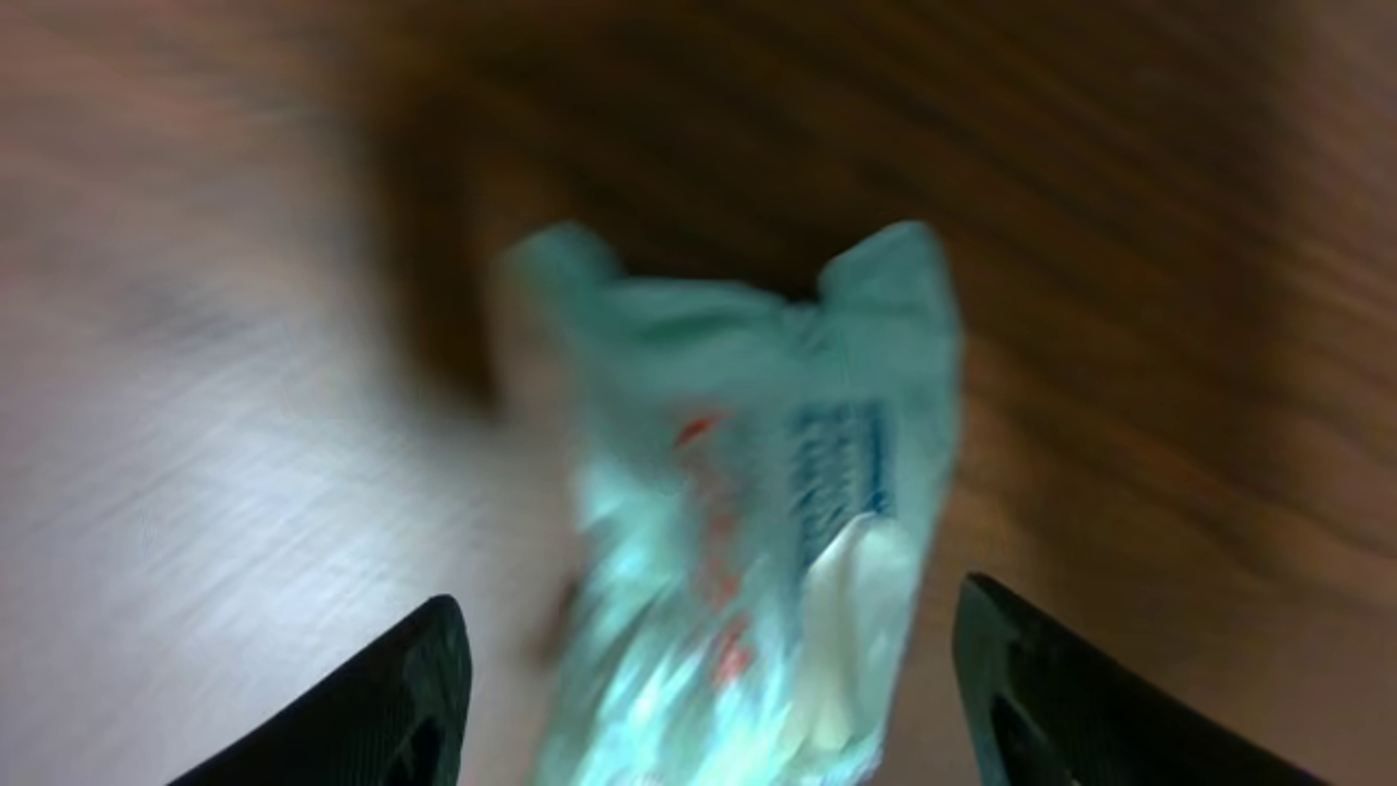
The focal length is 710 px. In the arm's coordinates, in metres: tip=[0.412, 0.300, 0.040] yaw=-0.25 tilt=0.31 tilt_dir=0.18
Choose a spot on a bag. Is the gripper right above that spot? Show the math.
Bag: at (773, 418)
Where the gripper would land: (634, 522)
Error right in the picture ≈ 0.025 m
Error up in the picture ≈ 0.019 m
Picture right, in the arm's axes = (cos(yaw), sin(yaw)) = (cos(-0.25), sin(-0.25)) = (0.969, -0.247)
Picture up, in the arm's axes = (-sin(yaw), cos(yaw)) = (0.247, 0.969)
Move = error right · picture right + error up · picture up = 0.025 · (0.969, -0.247) + 0.019 · (0.247, 0.969) = (0.029, 0.012) m
Goal = tip + move = (0.412, 0.300) + (0.029, 0.012) = (0.441, 0.312) m
Length of the move = √(0.029² + 0.012²) = 0.031 m
Lined up (within 0.02 m)? 0.031 ≥ 0.02, so no
